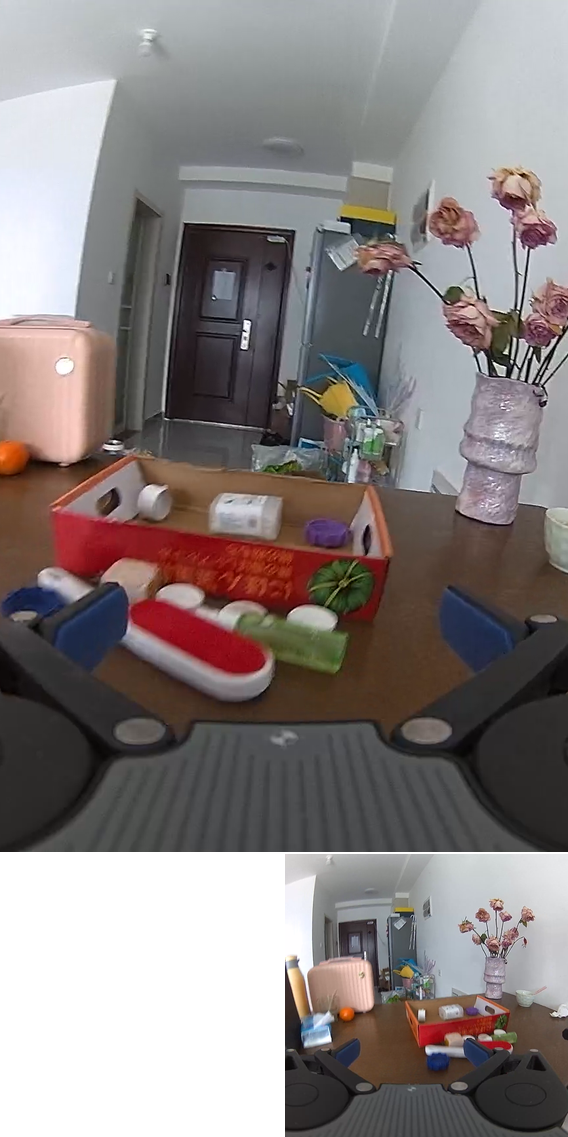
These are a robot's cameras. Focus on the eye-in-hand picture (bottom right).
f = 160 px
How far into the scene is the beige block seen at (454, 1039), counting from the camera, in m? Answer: Approx. 0.410 m
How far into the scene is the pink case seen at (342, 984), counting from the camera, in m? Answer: Approx. 0.644 m
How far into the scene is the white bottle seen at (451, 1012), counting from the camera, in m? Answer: Approx. 0.589 m
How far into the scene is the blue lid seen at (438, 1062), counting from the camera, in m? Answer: Approx. 0.342 m
